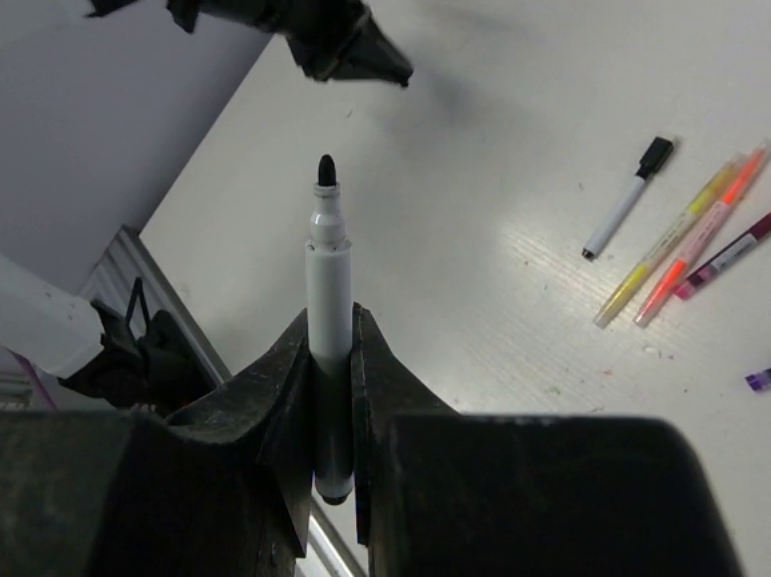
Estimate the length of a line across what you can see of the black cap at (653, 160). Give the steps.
Physical size ≈ 3.2 cm
Edges: (642, 177), (666, 140)
Size in pixels = sqrt((666 - 642)^2 + (177 - 140)^2) = 44 px
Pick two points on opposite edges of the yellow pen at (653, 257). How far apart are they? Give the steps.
Physical size ≈ 15.4 cm
Edges: (596, 324), (742, 156)
Size in pixels = sqrt((742 - 596)^2 + (324 - 156)^2) = 223 px
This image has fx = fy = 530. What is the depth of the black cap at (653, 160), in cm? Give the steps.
Distance from the camera = focal length * physical size / size in pixels = 530 * 3.2 / 44 = 38.5 cm
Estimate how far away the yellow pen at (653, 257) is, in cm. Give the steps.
Distance from the camera = focal length * physical size / size in pixels = 530 * 15.4 / 223 = 36.6 cm
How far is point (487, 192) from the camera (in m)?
0.470
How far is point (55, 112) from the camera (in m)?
0.657
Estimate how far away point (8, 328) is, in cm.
42.3
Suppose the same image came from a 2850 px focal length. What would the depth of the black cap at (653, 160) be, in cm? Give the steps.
Distance from the camera = focal length * physical size / size in pixels = 2850 * 3.2 / 44 = 207.3 cm
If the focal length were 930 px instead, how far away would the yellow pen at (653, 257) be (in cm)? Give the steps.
Distance from the camera = focal length * physical size / size in pixels = 930 * 15.4 / 223 = 64.2 cm
